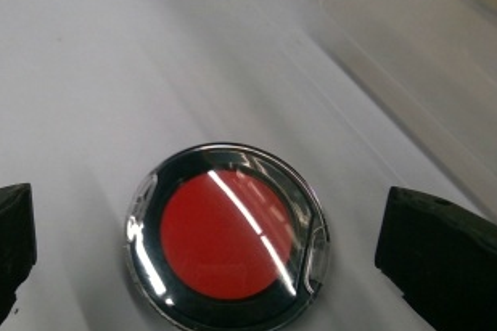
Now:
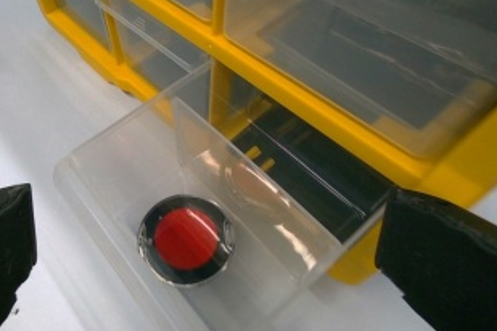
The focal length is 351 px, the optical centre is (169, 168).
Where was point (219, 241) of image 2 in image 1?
moved
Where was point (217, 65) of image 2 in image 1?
out of view
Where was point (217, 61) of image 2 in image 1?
out of view
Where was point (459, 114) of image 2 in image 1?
out of view
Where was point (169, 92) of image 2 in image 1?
out of view
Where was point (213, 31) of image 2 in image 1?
out of view
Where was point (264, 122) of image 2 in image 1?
out of view
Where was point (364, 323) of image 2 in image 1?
out of view
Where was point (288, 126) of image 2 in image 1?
out of view
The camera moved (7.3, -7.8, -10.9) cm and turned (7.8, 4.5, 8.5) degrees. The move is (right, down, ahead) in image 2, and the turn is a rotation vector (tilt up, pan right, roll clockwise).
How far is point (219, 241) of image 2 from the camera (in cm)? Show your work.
Match in image 1: it moved, so can't triangulate
Estimated depth ≈ 21.8 cm
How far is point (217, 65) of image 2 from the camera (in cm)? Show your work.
Match in image 1: out of view, so can't triangulate
Estimated depth ≈ 20.6 cm
